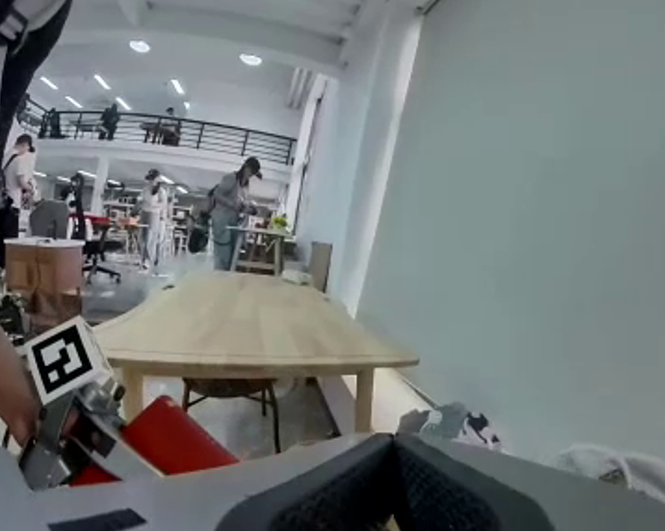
(1) How far back from the lens is the spot at pixel (602,225)?
A. 11.3 centimeters B. 27.1 centimeters C. 17.5 centimeters D. 41.8 centimeters
Solution: D.
(2) How far back from the lens is the spot at pixel (404,127)?
A. 62.5 centimeters B. 94.4 centimeters C. 142.5 centimeters D. 41.4 centimeters
Solution: C.
(3) How far back from the lens is the spot at pixel (589,194)?
A. 45.3 centimeters B. 76.8 centimeters
Solution: A.
(4) How far back from the lens is the spot at pixel (454,49)?
A. 104.2 centimeters B. 51.9 centimeters
Solution: A.
(5) How far back from the lens is the spot at pixel (339,117)?
A. 385.6 centimeters B. 676.3 centimeters C. 219.9 centimeters D. 1186.1 centimeters
Solution: C.
(6) How far back from the lens is the spot at pixel (574,292)?
A. 70.0 centimeters B. 46.6 centimeters C. 31.0 centimeters
Solution: B.
